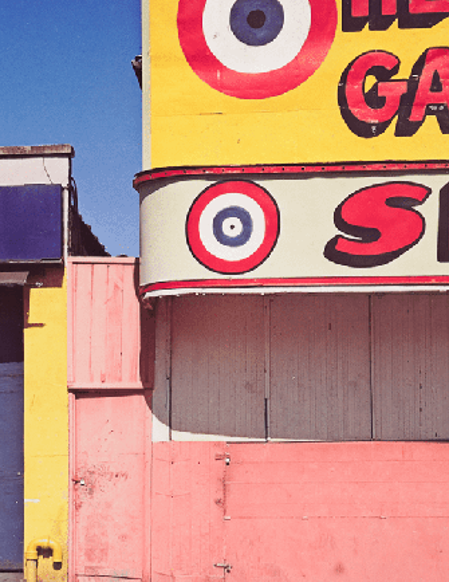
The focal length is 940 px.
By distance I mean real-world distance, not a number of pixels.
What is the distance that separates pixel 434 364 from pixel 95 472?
4.98 m

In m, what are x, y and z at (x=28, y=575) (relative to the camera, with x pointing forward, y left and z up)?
(13.38, 2.80, -4.08)

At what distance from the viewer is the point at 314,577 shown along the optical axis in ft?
42.5

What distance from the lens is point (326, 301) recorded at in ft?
43.3

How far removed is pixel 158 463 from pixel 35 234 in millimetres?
3858

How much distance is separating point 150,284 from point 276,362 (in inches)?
85.7

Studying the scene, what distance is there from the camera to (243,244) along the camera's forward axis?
11878 millimetres

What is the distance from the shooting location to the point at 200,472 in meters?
13.1

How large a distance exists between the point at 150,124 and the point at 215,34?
4.83ft

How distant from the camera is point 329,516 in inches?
511

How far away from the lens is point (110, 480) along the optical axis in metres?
13.3

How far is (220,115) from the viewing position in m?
12.4

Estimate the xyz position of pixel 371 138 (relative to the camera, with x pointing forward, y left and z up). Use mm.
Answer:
(12233, -1899, 1967)

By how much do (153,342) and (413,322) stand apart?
3.65m

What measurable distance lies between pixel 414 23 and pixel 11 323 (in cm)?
725

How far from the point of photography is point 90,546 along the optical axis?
13222mm

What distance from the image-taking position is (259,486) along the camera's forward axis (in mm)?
13033

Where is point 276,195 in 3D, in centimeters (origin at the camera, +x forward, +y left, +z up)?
(1191, -66, 121)

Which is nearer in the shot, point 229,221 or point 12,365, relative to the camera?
point 229,221
